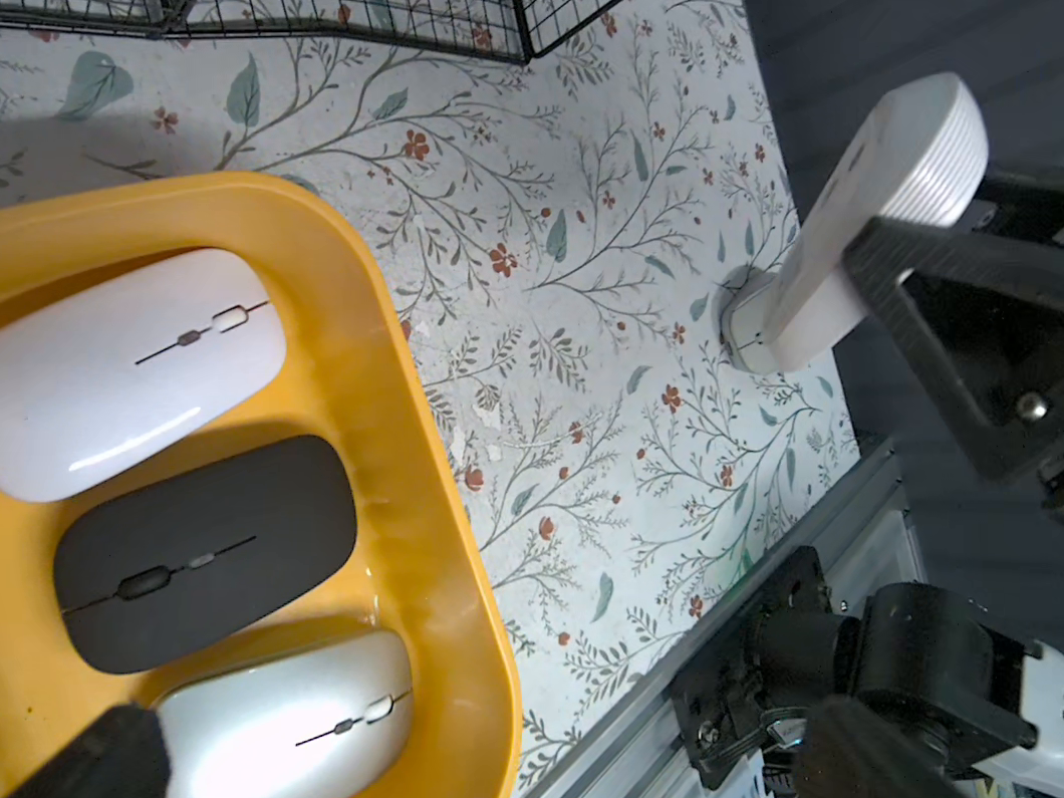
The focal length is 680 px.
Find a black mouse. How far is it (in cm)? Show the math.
Location: (196, 553)
Edge pixels: (177, 477), (236, 630)
Size in the image = sqrt((236 - 177)^2 + (630 - 477)^2) = 164 px
Actual size ≈ 5.5 cm
Depth = focal length * actual size / size in the image = 680 * 5.5 / 164 = 22.8 cm
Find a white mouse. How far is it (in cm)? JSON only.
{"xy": [108, 373], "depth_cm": 22.3}
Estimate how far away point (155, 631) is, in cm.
22.4
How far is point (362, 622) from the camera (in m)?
0.293
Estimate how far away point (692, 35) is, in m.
0.533
